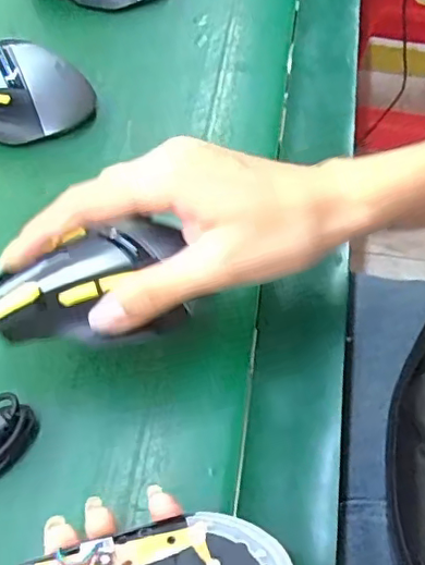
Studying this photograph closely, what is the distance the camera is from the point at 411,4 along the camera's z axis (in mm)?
1059

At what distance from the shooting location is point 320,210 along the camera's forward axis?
280 mm

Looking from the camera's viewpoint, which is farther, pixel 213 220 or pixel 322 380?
pixel 322 380

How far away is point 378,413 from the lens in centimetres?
42.9

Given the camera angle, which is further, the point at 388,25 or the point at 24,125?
the point at 388,25

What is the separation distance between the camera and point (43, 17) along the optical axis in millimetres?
506

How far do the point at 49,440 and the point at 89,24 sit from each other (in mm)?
341

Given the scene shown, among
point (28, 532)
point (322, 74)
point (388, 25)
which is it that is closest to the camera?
point (28, 532)

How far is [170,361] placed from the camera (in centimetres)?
34.6

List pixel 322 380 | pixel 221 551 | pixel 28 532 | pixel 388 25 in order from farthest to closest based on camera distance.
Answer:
pixel 388 25 > pixel 322 380 > pixel 28 532 > pixel 221 551

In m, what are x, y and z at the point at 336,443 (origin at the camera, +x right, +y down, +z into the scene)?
(0.065, 0.085, 0.315)

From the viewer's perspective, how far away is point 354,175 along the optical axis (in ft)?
0.99

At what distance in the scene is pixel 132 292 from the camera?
0.887ft

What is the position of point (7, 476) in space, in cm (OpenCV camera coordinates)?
(-10.2, 9.7, 30.6)

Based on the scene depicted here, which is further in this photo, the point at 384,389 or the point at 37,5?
the point at 37,5

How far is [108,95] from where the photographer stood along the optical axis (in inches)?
18.01

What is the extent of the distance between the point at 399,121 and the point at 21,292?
1117 mm

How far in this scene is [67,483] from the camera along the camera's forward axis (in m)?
0.31

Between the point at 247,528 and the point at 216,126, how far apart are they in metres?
0.28

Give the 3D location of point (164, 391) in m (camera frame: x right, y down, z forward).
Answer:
(-0.027, 0.061, 0.337)

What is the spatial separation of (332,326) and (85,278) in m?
0.15

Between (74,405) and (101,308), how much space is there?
8.0cm

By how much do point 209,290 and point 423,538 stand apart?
7.32 inches
